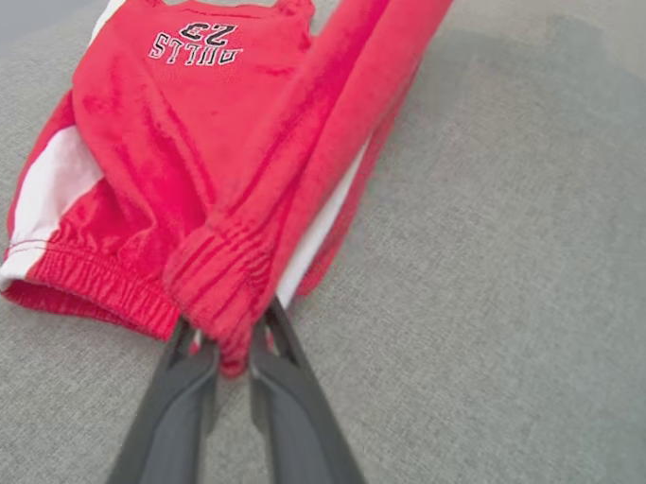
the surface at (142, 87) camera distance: 25.3 cm
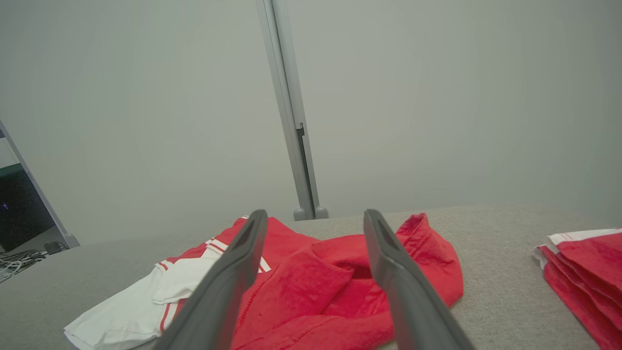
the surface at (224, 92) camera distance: 65.0 cm
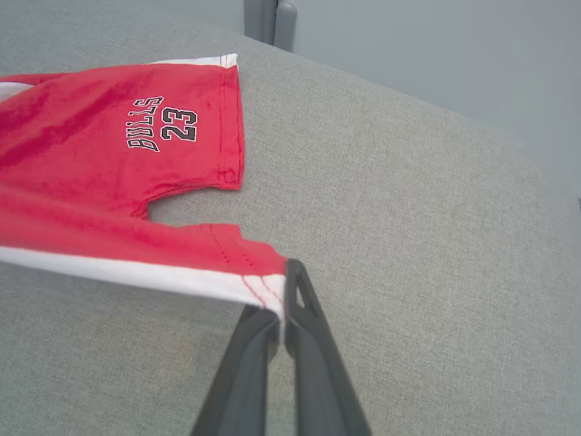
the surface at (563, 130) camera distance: 60.4 cm
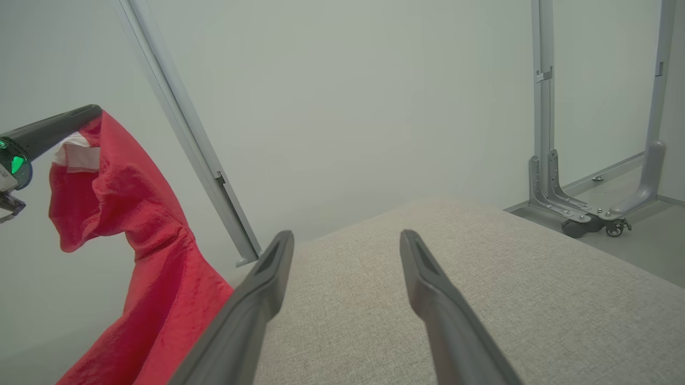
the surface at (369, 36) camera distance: 66.4 cm
